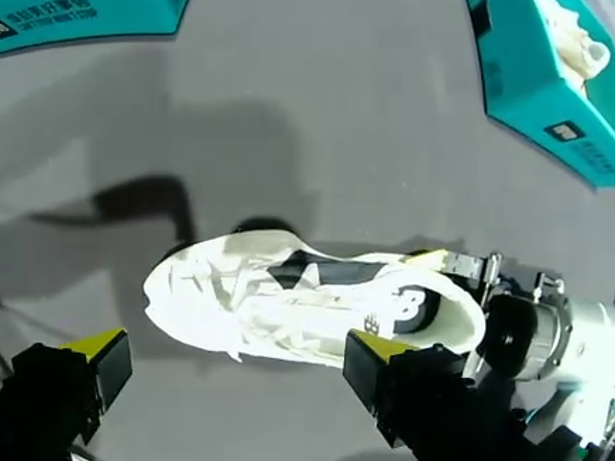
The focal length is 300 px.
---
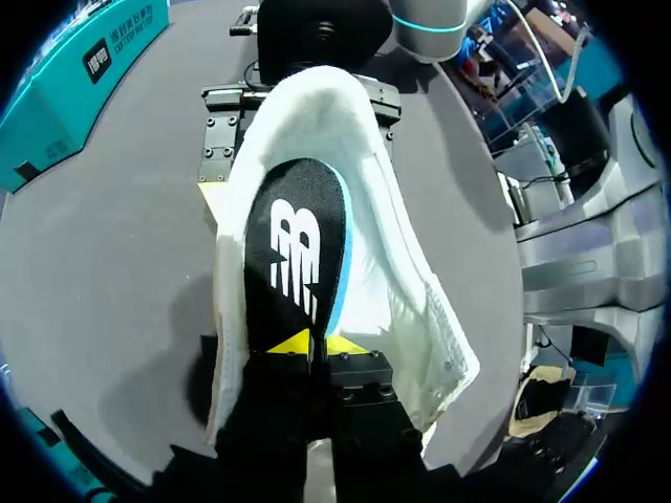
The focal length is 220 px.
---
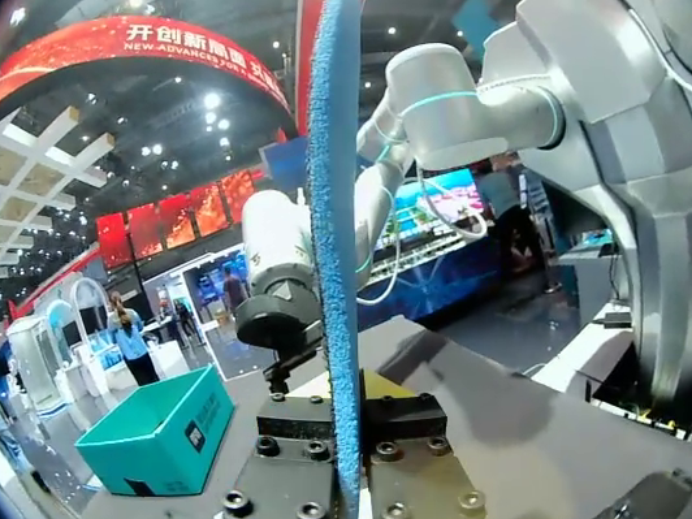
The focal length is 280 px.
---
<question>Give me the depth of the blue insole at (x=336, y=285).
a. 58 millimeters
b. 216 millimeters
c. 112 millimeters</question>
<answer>a</answer>
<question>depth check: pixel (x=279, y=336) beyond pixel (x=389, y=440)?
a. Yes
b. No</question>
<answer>a</answer>
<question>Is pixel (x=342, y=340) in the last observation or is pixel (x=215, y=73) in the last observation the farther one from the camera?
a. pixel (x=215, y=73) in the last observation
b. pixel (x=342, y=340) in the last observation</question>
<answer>a</answer>
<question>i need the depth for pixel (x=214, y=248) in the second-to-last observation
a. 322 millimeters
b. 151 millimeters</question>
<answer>b</answer>
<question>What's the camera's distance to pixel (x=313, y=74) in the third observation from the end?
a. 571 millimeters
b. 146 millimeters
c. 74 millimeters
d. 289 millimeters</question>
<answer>d</answer>
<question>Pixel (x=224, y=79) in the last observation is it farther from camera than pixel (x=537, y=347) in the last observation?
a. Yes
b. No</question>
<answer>a</answer>
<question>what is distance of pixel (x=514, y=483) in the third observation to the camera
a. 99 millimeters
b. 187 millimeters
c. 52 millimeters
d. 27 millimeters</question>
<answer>b</answer>
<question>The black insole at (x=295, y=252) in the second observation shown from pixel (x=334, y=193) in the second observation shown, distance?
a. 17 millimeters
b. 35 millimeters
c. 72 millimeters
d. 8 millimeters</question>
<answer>b</answer>
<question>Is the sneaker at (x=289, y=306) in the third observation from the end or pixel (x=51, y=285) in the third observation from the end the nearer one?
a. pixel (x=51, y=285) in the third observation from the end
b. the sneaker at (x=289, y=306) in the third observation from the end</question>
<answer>b</answer>
